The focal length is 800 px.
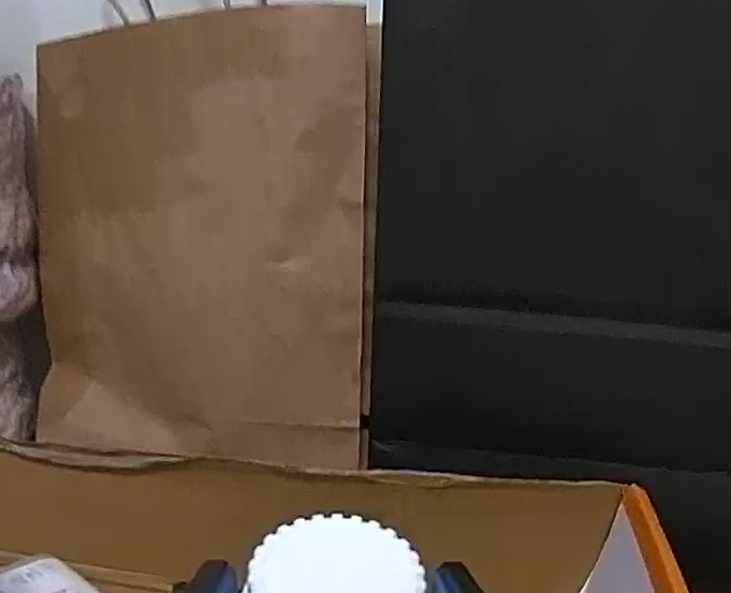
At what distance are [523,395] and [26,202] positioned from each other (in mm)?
314

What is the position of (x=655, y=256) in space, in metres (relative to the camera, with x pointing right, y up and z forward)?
(0.121, 0.019, 0.318)

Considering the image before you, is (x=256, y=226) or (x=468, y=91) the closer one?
(x=468, y=91)

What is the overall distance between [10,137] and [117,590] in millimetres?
266

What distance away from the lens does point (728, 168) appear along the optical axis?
0.997 ft

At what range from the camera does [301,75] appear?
393mm

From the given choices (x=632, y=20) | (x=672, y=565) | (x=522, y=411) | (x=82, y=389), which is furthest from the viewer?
(x=82, y=389)

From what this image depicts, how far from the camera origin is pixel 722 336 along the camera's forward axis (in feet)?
1.036

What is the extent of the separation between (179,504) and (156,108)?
0.212m

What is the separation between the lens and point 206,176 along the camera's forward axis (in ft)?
1.331

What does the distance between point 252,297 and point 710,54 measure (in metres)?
0.247

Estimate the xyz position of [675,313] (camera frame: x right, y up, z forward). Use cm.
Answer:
(13.1, -0.5, 32.0)

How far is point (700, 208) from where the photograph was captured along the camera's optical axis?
0.310 m

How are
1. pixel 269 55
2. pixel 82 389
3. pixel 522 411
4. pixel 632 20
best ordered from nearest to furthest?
pixel 632 20, pixel 522 411, pixel 269 55, pixel 82 389

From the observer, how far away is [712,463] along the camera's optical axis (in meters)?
0.325

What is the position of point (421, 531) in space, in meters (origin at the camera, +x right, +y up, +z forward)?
(0.023, -0.095, 0.314)

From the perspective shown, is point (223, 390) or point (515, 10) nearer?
point (515, 10)

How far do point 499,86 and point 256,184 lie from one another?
13.9 cm

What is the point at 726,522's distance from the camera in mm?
326

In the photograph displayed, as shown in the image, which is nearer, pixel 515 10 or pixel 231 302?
pixel 515 10

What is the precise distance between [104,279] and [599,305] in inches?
10.57

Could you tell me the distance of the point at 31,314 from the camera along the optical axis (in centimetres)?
48.3

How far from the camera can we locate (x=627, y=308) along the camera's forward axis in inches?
12.79
